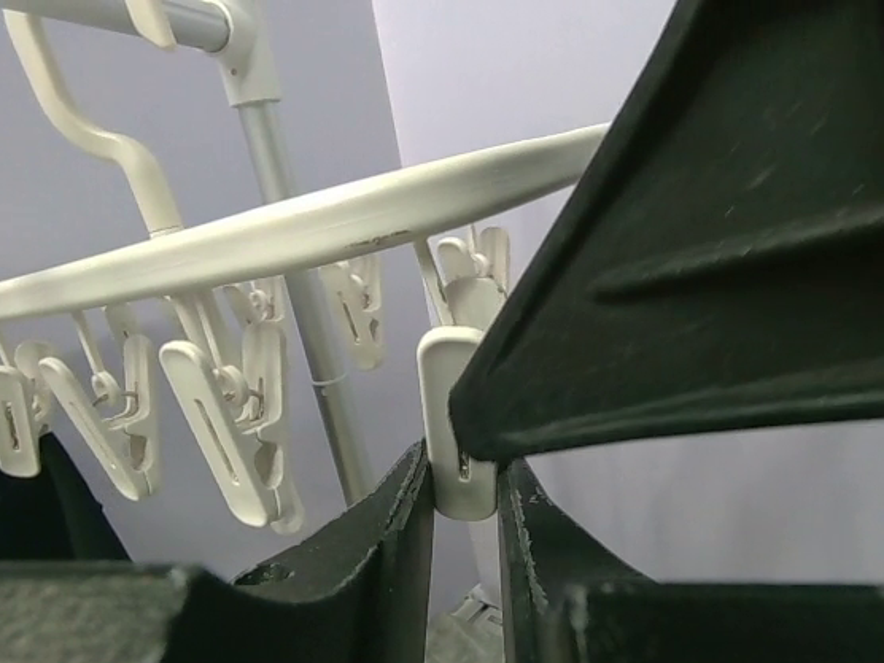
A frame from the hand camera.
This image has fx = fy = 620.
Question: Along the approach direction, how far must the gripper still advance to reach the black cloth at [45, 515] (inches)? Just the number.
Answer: 1.9

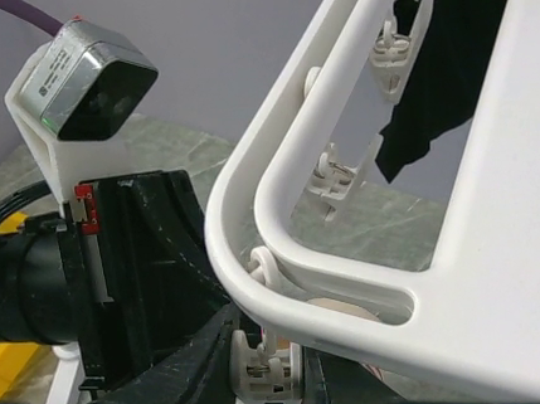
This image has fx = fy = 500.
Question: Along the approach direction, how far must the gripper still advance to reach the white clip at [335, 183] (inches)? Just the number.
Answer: 2.0

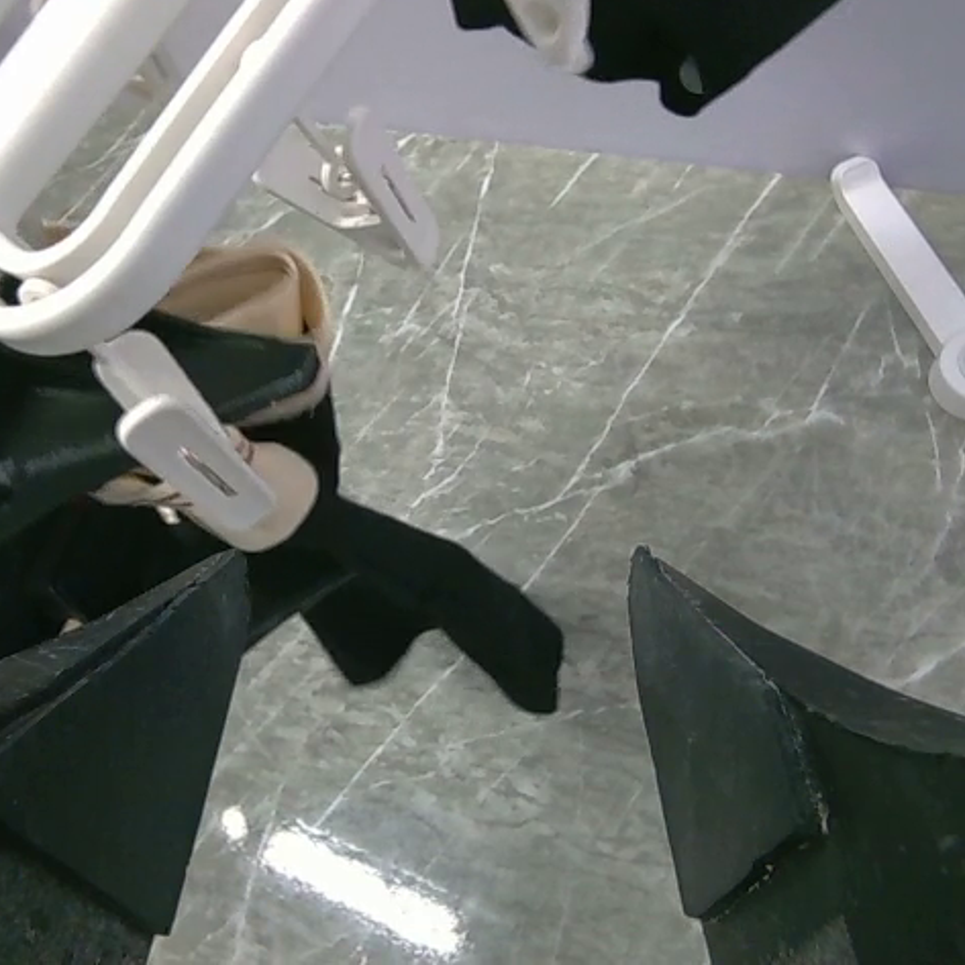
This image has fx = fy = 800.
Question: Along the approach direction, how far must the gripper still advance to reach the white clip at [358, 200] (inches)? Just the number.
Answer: 4.9

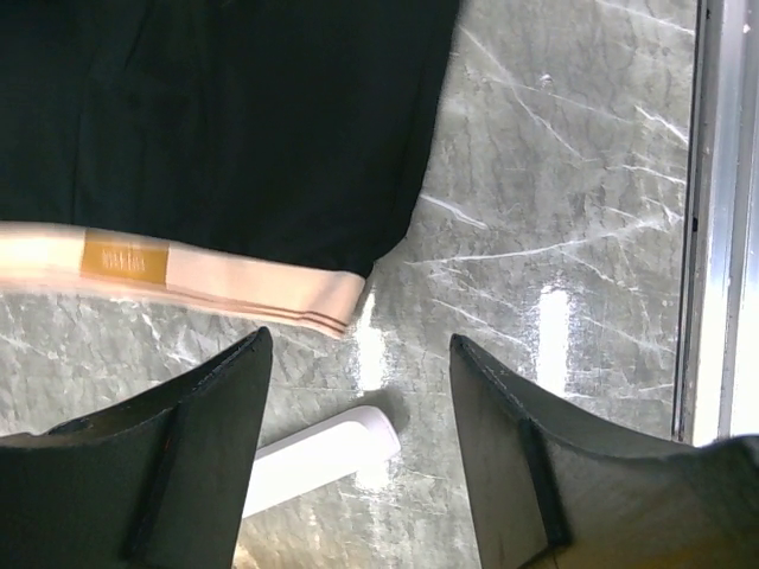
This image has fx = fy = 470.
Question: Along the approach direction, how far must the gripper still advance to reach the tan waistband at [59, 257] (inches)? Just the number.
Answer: 4.6

